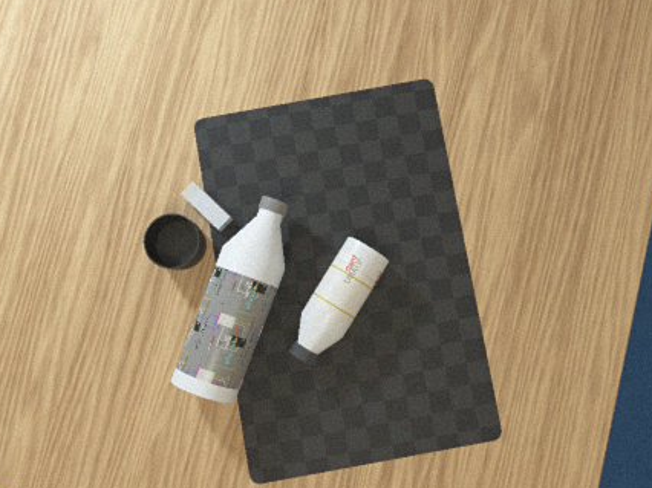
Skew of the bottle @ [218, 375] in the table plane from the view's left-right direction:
70 deg
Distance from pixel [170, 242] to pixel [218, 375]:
6.5 inches
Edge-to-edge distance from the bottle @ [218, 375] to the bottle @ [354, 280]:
1.3 inches
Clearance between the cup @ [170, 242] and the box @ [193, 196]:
0.5 inches
